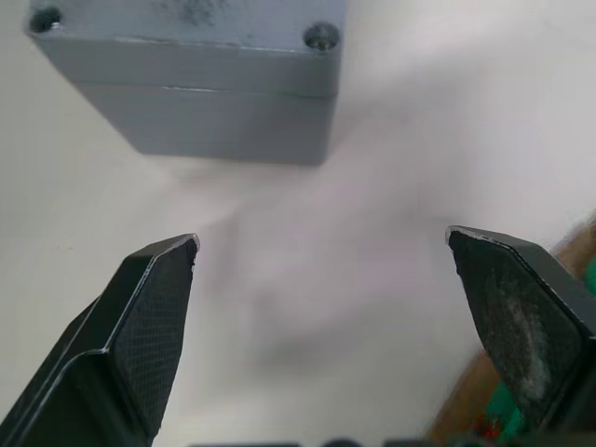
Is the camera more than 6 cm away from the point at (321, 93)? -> yes
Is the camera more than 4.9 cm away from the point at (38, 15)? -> yes
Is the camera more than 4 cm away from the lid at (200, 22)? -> yes
